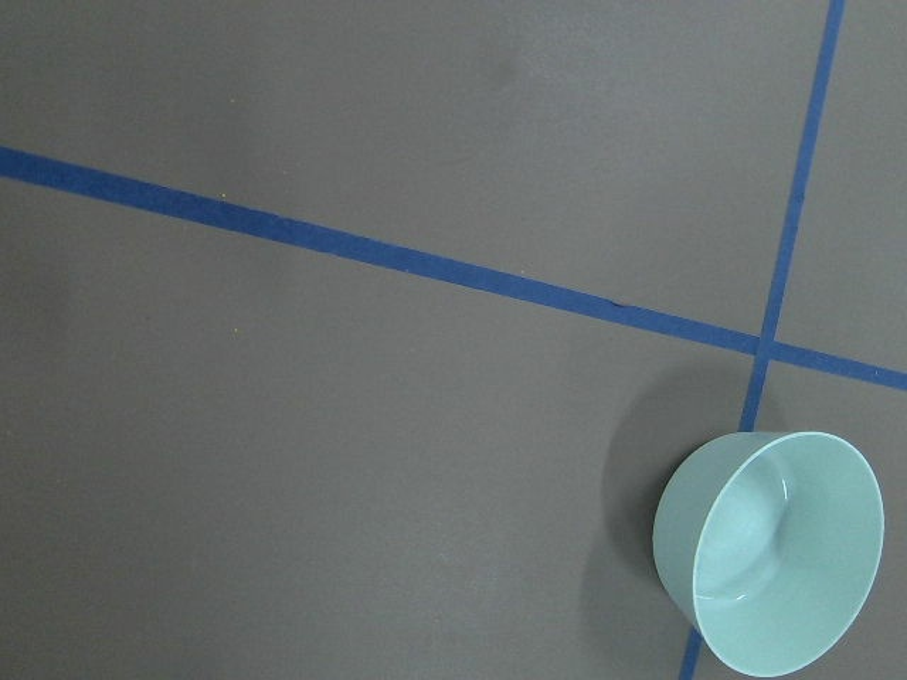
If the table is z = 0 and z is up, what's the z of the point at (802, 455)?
approximately 2.2cm

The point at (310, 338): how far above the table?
approximately 0.0cm

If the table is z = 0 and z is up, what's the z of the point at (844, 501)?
approximately 2.9cm

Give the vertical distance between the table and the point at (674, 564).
approximately 2.8cm

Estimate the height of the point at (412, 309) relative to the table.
approximately 0.0cm

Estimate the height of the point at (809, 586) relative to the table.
approximately 2.2cm

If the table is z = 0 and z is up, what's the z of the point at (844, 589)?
approximately 3.6cm

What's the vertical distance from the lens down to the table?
approximately 26.6cm

